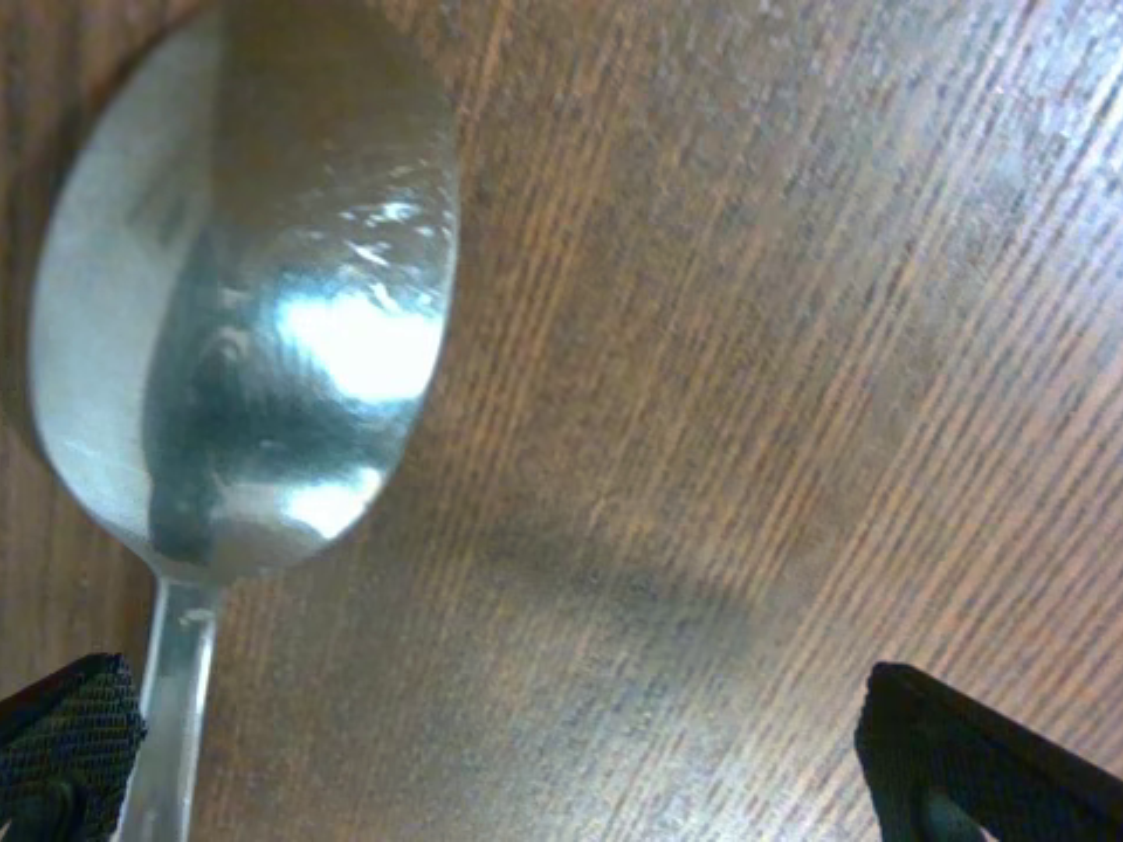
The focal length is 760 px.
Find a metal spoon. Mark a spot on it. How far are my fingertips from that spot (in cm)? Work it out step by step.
Where the fingertips would meet: pixel (490, 697), depth ≈ 9.5 cm
Metal spoon: pixel (242, 328), depth ≈ 7.9 cm
Forward = object depth − fingertip depth = 7.9 − 9.5 = -1.6 cm
Right of the fingertips ≈ -2.6 cm
Down from the fingertips ≈ -4.4 cm
Total distance = √(forward² + right² + down²) = √((-1.6)² + (-2.6)² + (-4.4)²) = 5.4 cm
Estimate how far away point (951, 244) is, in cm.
8.8
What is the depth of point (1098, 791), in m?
0.062
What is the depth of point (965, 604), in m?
0.108
